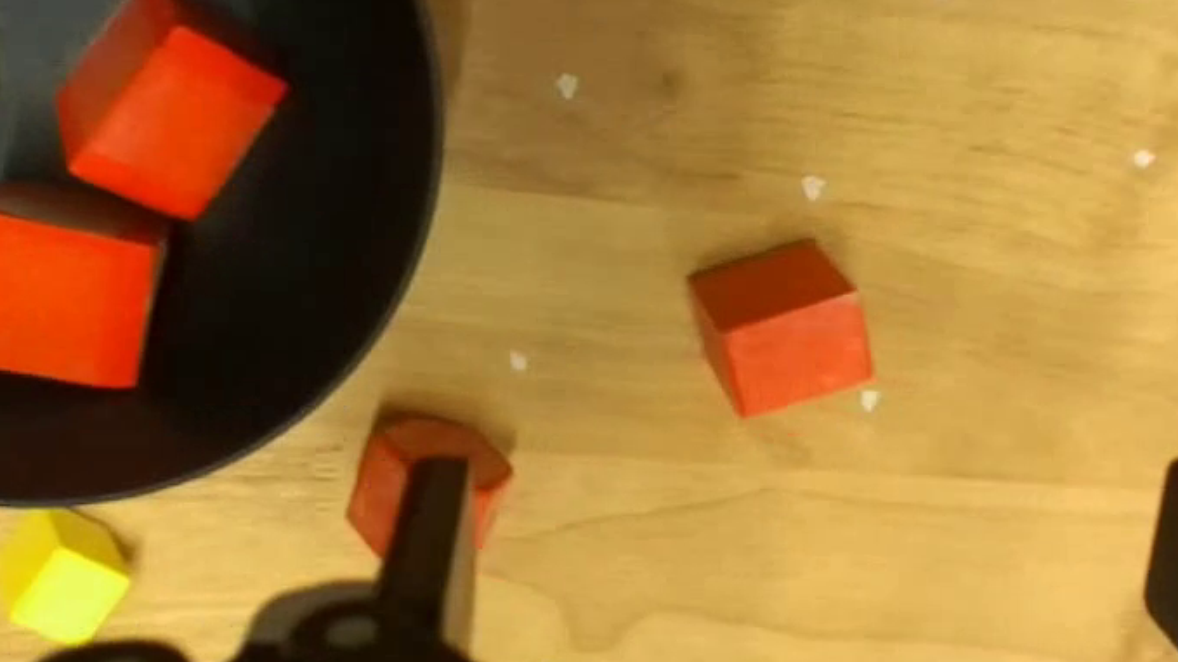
Q: How far should the jaws open to grab the yellow five-sided block seen at (65, 576) (cm)? Reply in plain English.
A: 3.3 centimetres
Q: What distance separates the red many-sided block seen at (58, 246) from the camera (cm)? Reply in plain English.
A: Roughly 27.4 centimetres.
Q: Give the depth of the yellow five-sided block seen at (65, 576) relative to the camera. (Unit: cm) Reply in plain English.
A: 33.9 centimetres from the camera.
